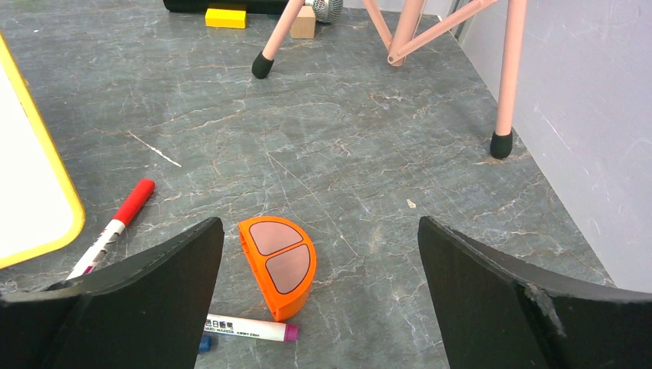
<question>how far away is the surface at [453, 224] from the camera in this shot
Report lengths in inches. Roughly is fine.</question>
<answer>11</answer>
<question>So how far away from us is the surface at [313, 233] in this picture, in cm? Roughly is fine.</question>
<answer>26</answer>
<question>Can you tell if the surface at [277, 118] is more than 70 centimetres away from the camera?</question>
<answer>No.</answer>
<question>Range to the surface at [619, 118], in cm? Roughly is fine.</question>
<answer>28</answer>
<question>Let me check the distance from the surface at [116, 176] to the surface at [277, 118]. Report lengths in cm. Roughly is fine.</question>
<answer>15</answer>
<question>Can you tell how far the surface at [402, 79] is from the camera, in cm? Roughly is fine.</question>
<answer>40</answer>
